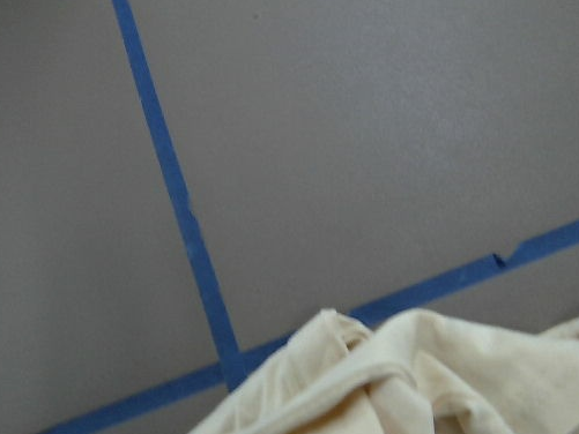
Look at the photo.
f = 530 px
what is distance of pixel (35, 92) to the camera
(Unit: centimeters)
32.8 centimeters.
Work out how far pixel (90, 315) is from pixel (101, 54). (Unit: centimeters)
16.1 centimeters.
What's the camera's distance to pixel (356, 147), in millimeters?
270 millimeters.
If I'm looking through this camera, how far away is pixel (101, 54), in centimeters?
32.8 centimeters.
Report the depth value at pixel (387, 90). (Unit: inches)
10.9 inches.
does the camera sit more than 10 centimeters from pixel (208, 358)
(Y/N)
Y.
